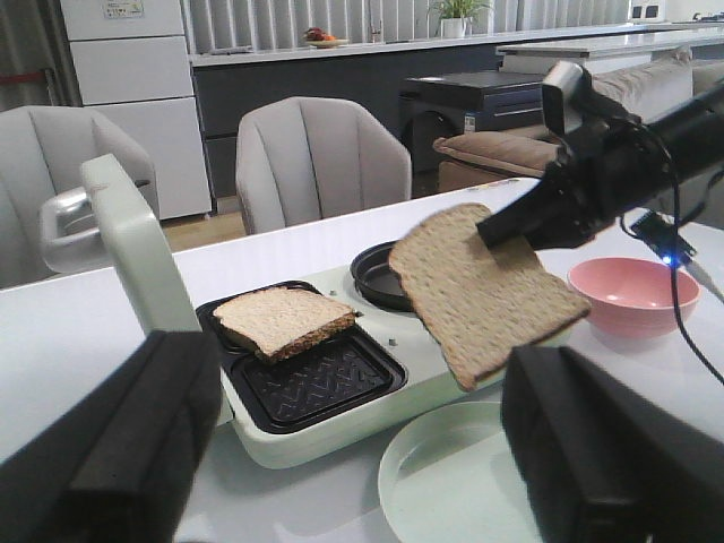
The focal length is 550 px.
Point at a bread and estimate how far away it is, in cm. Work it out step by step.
Location: (487, 302)
Endpoints: (423, 321), (532, 250)
Size in the image = √((532 - 423)² + (321 - 250)²) = 130 px
True size ≈ 9.8 cm
Distance = focal length · true size / size in the image = 550 · 9.8 / 130 = 41.5 cm
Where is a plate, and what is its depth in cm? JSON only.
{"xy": [450, 487], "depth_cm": 43.1}
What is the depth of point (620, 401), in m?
0.081
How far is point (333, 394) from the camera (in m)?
0.461
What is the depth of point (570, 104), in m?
0.434
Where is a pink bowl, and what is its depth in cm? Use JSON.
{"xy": [627, 291], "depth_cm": 67.1}
